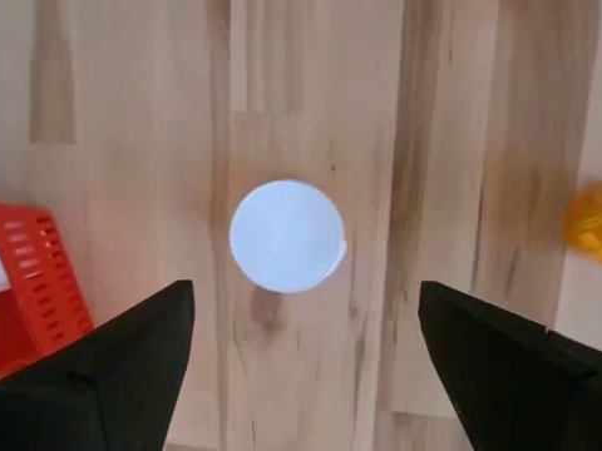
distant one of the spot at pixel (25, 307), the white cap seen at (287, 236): The spot at pixel (25, 307).
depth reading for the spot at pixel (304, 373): 9.4 inches.
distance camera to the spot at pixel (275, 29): 8.3 inches.
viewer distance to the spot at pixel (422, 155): 8.4 inches.
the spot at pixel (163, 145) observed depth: 8.9 inches.
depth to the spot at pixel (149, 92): 8.8 inches.
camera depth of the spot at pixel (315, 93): 8.4 inches.
